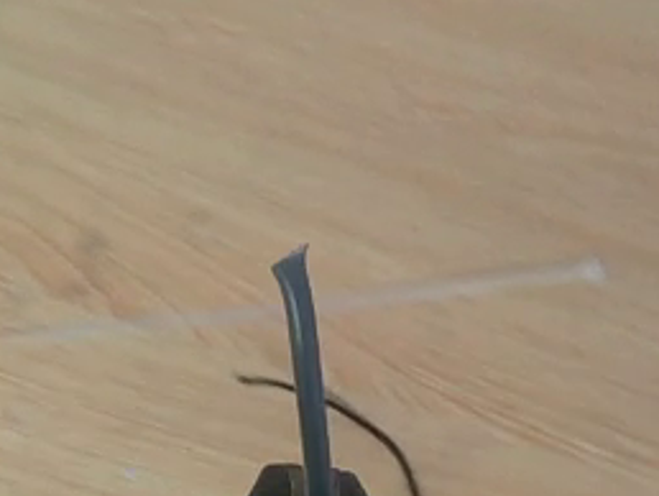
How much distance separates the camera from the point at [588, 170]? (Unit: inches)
17.2
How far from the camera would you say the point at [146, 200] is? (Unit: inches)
16.1
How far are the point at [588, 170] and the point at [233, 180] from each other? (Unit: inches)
6.0
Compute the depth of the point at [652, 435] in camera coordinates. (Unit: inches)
16.0
